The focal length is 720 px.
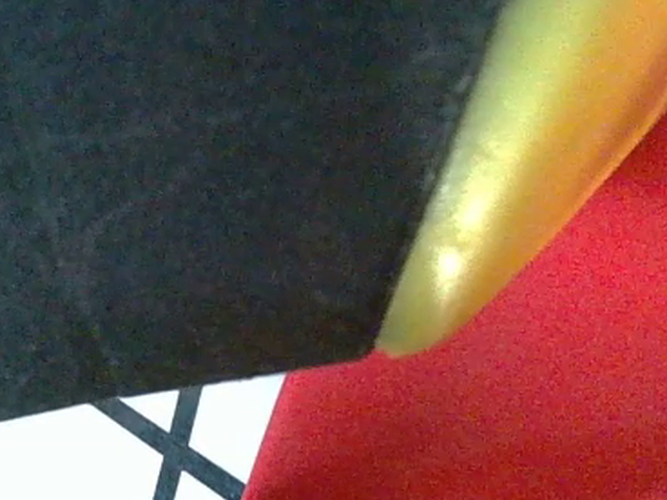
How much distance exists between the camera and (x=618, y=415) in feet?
0.230

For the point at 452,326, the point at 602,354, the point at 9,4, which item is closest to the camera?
the point at 9,4

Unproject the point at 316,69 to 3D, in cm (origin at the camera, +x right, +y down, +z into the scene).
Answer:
(-0.1, -0.8, 3.4)

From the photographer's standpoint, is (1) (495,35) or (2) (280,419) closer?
(1) (495,35)

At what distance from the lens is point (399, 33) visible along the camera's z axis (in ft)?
0.109

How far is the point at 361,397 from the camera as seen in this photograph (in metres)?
0.083

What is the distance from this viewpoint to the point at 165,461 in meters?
0.102

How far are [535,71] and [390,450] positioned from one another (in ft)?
0.181

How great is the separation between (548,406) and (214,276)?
44 millimetres

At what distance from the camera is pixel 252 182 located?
39 millimetres

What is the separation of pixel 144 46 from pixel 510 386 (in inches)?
2.17

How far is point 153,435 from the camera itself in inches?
4.08

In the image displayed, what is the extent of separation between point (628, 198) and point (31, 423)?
10.1cm

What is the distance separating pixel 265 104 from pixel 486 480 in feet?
0.181

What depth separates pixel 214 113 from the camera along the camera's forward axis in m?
0.035

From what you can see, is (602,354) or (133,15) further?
(602,354)

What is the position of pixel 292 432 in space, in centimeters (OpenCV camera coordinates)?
(-0.5, 2.2, 8.8)

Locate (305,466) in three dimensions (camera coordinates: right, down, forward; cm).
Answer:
(-0.4, 2.7, 8.7)

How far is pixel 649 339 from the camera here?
6.8cm

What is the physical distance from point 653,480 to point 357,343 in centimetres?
3.7

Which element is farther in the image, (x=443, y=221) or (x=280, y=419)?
(x=280, y=419)

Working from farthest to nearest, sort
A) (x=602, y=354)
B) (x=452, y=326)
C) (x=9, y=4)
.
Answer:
(x=602, y=354) → (x=452, y=326) → (x=9, y=4)

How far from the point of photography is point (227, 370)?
49 millimetres
